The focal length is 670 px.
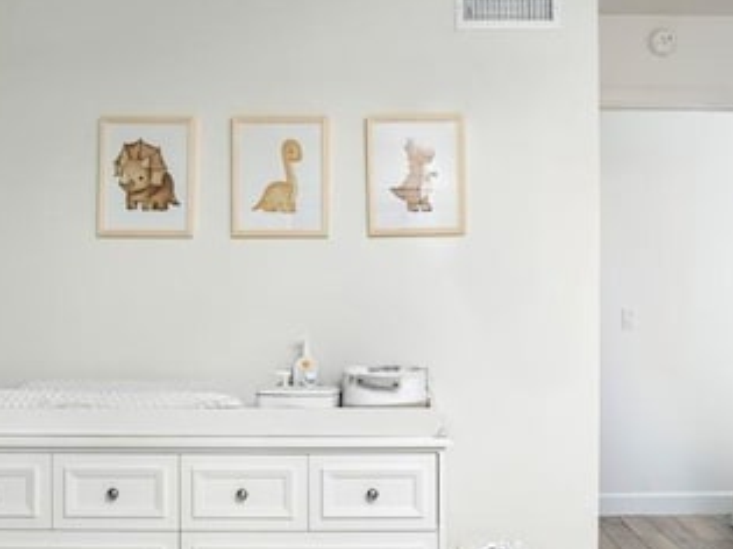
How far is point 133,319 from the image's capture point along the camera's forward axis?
246 cm

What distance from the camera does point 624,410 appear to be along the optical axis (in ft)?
12.9

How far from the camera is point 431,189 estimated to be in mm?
2387

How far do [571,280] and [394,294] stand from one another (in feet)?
2.06

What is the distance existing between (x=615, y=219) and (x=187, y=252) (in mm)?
2662

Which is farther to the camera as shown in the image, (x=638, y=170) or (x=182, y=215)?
(x=638, y=170)

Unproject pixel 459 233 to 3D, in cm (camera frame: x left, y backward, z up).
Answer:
(-34, -236, 14)

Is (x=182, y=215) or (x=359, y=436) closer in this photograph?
(x=359, y=436)

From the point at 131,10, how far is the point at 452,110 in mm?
1184

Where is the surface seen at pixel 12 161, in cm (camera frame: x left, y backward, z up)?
(122, -253, 39)

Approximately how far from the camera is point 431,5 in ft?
7.95

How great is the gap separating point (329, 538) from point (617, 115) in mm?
3216

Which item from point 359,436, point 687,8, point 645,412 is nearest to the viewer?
point 359,436

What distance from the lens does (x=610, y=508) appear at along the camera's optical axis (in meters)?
3.89

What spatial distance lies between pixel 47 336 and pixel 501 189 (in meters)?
1.68

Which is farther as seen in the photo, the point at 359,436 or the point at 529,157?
the point at 529,157

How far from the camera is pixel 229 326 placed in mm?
2433

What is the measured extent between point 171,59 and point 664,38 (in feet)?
6.99

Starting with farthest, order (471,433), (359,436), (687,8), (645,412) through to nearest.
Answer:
(645,412) > (687,8) > (471,433) > (359,436)

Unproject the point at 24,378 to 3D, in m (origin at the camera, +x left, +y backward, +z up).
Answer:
(1.18, -2.48, -0.37)

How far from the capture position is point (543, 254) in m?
2.33

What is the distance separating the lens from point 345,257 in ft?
7.91

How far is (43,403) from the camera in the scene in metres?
2.03
